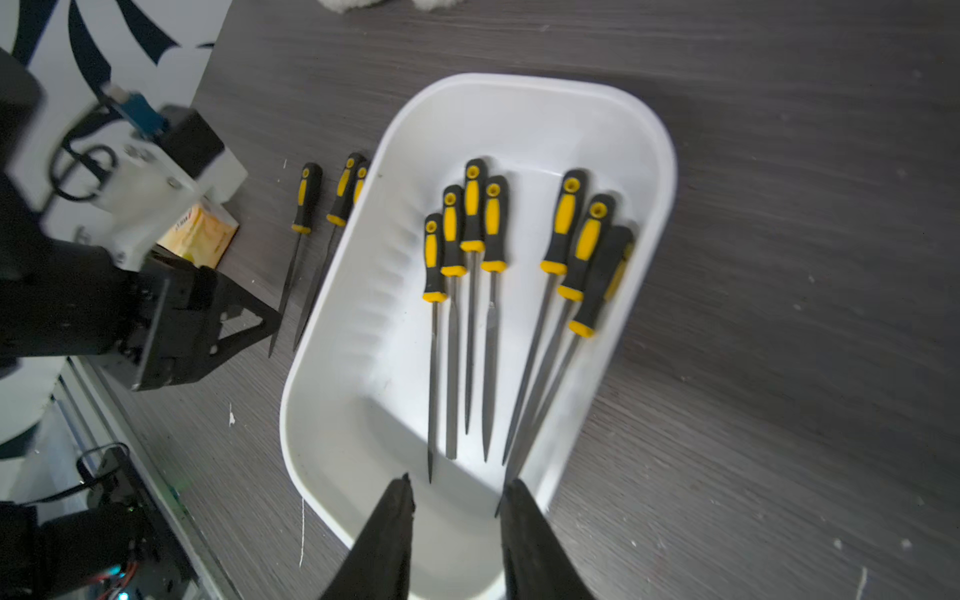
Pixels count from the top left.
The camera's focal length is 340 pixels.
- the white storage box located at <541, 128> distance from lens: 19.3 cm.
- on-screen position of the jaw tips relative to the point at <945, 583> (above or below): Above.
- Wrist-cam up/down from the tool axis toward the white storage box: Up.
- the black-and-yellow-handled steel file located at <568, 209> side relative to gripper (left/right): Right.
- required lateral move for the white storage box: Right.
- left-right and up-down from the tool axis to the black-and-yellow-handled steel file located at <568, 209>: Right by 6.2 cm / up by 4.5 cm.
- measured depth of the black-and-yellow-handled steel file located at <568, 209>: 20.1 cm.
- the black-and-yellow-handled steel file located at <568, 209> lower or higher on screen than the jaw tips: Higher.
